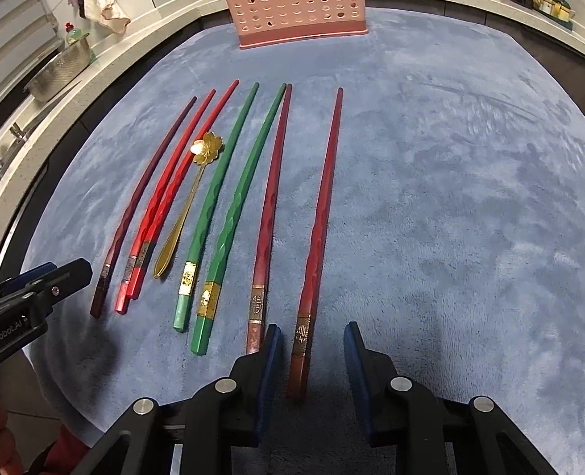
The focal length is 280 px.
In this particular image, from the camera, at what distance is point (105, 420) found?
11.9 cm

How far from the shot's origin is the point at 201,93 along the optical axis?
280 mm

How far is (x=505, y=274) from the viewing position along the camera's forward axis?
11.6 cm

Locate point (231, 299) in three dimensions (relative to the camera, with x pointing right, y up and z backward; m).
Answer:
(-0.033, -0.033, -0.144)

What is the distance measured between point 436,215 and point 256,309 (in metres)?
0.11

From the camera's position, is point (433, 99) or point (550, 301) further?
point (433, 99)

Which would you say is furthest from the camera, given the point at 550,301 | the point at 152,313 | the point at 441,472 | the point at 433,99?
the point at 433,99

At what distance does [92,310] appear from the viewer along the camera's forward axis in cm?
16.0

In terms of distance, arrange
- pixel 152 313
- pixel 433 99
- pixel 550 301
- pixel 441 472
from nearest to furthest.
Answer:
pixel 441 472
pixel 550 301
pixel 152 313
pixel 433 99

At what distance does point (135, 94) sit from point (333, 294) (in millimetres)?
442

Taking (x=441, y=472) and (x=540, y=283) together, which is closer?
(x=441, y=472)

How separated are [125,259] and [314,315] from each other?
14.6 centimetres

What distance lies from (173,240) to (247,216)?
0.05m

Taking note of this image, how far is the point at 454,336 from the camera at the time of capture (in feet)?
0.36

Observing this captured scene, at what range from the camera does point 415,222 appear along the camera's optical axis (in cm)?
14.4

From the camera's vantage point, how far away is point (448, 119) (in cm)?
18.4

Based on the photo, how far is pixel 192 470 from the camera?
4.2 cm

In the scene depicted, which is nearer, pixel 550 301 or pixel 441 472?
pixel 441 472

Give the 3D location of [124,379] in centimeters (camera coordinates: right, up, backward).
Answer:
(-10.7, -8.4, -13.2)

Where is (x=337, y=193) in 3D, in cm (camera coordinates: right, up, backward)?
(2.7, 2.7, -16.5)

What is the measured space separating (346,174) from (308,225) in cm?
4.3

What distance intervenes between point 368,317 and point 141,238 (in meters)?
0.16

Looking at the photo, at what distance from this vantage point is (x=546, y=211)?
0.418 feet
